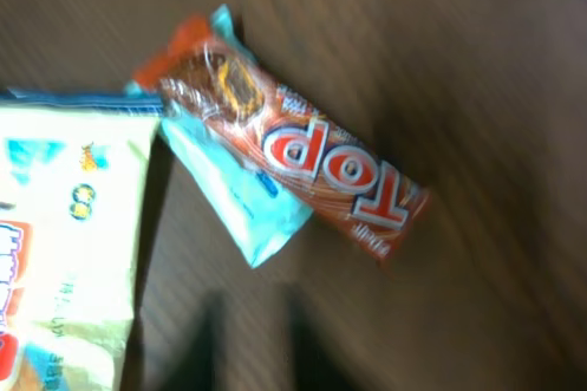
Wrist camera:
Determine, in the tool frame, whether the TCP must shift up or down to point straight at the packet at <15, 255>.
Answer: down
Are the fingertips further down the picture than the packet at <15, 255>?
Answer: yes
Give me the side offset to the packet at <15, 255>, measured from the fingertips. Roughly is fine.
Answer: left 11 centimeters
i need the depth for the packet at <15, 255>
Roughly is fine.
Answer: 19 centimeters
